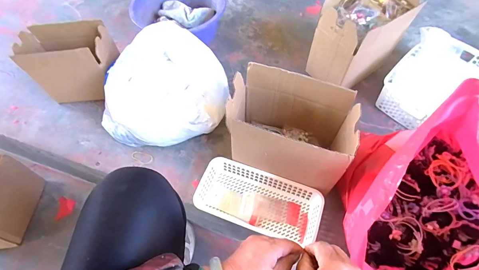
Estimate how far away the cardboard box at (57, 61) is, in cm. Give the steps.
Edge pixels: (10, 56), (117, 56)
Physical size ≈ 28.8 cm
Size in pixels = 117 - 10 = 107 px
Focal length ≈ 280 px
Depth = focal length * physical size / size in pixels = 280 * 28.8 / 107 = 75.4 cm
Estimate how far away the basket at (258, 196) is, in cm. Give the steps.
Edge pixels: (199, 181), (320, 223)
Physical size ≈ 28.7 cm
Size in pixels = sqrt((320 - 199)^2 + (223 - 181)^2) = 128 px
Depth = focal length * physical size / size in pixels = 280 * 28.7 / 128 = 62.8 cm
